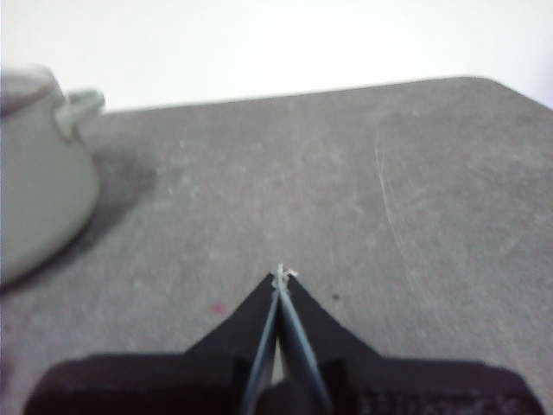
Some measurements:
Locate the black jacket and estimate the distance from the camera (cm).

This image doesn't seem to have a black jacket in it.

